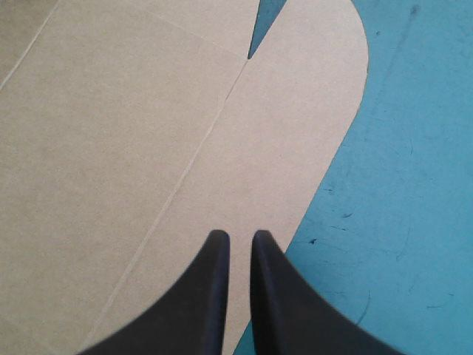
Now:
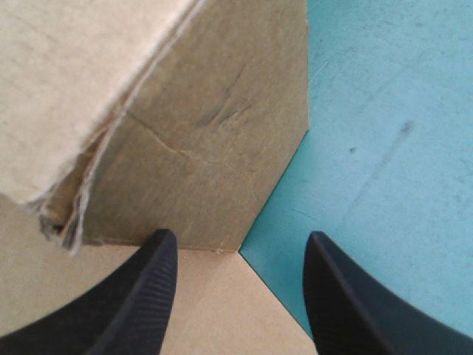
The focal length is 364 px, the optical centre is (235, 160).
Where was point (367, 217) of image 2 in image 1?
[400, 80]
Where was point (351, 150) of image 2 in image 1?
[377, 33]
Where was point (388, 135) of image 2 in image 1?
[402, 18]
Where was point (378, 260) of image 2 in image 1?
[414, 109]
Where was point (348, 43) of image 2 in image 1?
out of view
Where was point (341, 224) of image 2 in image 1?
[381, 89]
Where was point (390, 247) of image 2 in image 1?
[422, 98]
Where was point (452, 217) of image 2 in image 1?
[461, 68]
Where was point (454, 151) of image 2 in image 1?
[452, 21]
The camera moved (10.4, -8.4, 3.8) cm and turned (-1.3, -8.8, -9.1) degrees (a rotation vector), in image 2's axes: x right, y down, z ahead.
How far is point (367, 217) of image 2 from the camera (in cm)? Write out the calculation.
Same point in image 1: (400, 80)
Lens distortion: small
With the camera's turn undone = (400, 80) rotated by (1.3, 8.8, 9.1) degrees = (487, 98)
Parallax in x = 487 - 367 = 120 px
Pixels from centre = 487 - 235 = 252 px
Depth = (focal length * move right - pixels from centre * move ahead) / parallax = (364 * 10.4 - 252 * 3.8) / 120 = (3785.6 - 957.6) / 120 = 2828 / 120 = 23.6 cm
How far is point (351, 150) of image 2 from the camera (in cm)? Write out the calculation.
Same point in image 1: (377, 33)
Lens distortion: small
With the camera's turn undone = (377, 33) rotated by (1.3, 8.8, 9.1) degrees = (469, 44)
Parallax in x = 469 - 351 = 118 px
Pixels from centre = 469 - 235 = 234 px
Depth = (focal length * move right - pixels from centre * move ahead) / parallax = (364 * 10.4 - 234 * 3.8) / 118 = (3785.6 - 889.2) / 118 = 2896.4 / 118 = 24.5 cm
